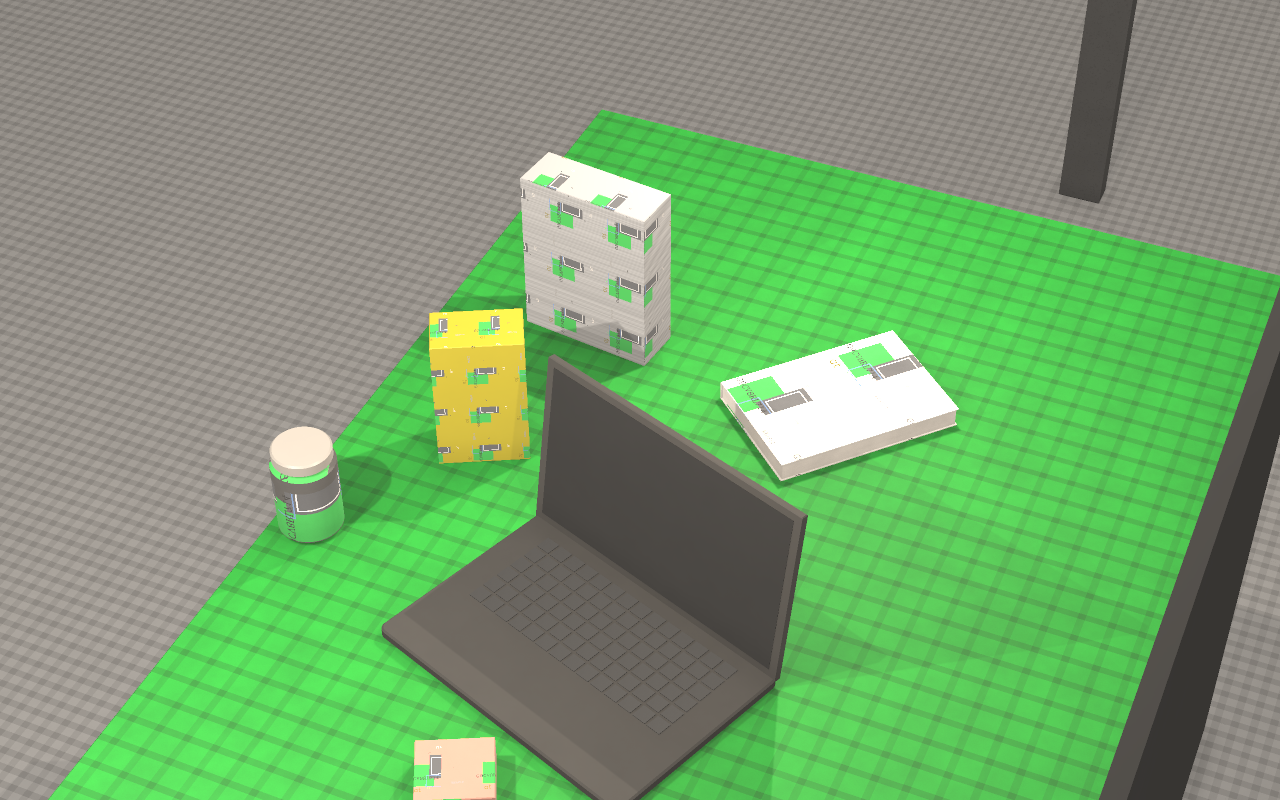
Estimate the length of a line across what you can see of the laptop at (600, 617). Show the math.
Physical size ≈ 32.7 cm
Endpoints: (520, 743), (706, 451)
Size in pixels = √((706 − 520)² + (743 − 451)²) = 346 px
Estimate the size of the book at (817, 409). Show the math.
Physical size ≈ 22.2 cm
Endpoints: (746, 433), (929, 374)
Size in pixels = √((929 − 746)² + (433 − 374)²) = 192 px
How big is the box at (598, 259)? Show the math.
Physical size ≈ 17.3 cm
Endpoints: (524, 259), (670, 259)
Size in pixels = 670 − 524 = 146 px
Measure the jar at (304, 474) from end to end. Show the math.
Physical size ≈ 12.1 cm
Endpoints: (297, 427), (314, 541)
Size in pixels = √((314 − 297)² + (541 − 427)²) = 115 px
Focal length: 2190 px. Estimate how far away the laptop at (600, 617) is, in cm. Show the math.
Depth = focal length × physical size ÷ size in pixels = 2190 × 32.7 ÷ 346 = 207.0 cm
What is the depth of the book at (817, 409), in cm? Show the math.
Depth = focal length × physical size ÷ size in pixels = 2190 × 22.2 ÷ 192 = 253.2 cm
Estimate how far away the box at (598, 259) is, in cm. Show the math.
Depth = focal length × physical size ÷ size in pixels = 2190 × 17.3 ÷ 146 = 259.5 cm
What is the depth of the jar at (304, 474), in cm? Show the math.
Depth = focal length × physical size ÷ size in pixels = 2190 × 12.1 ÷ 115 = 230.4 cm
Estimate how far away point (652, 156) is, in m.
2.795
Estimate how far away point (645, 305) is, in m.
2.429
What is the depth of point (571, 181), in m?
2.405
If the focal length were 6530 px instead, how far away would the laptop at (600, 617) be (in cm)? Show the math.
Depth = focal length × physical size ÷ size in pixels = 6530 × 32.7 ÷ 346 = 617.1 cm
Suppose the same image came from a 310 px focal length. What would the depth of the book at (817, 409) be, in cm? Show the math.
Depth = focal length × physical size ÷ size in pixels = 310 × 22.2 ÷ 192 = 35.8 cm
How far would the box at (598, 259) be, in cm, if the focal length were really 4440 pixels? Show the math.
Depth = focal length × physical size ÷ size in pixels = 4440 × 17.3 ÷ 146 = 526.1 cm
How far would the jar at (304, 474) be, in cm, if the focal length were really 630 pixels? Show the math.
Depth = focal length × physical size ÷ size in pixels = 630 × 12.1 ÷ 115 = 66.3 cm
